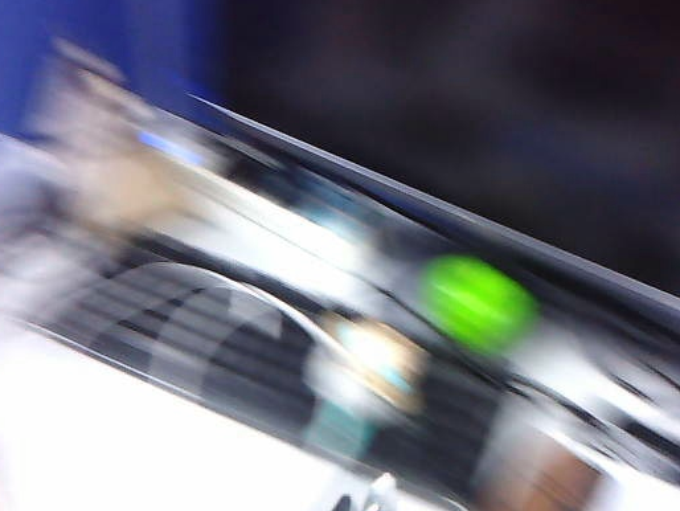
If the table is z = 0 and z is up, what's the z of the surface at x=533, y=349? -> 0 millimeters
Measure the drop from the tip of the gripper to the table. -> 347 millimeters
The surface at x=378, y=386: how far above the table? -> 72 millimeters
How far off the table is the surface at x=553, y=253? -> 138 millimeters
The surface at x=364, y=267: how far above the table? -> 0 millimeters
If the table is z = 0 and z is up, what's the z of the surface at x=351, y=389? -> 72 millimeters
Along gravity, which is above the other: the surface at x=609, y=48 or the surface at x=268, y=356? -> the surface at x=609, y=48
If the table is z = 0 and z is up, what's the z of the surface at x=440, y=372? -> 40 millimeters
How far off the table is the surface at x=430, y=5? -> 297 millimeters
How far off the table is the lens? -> 438 millimeters
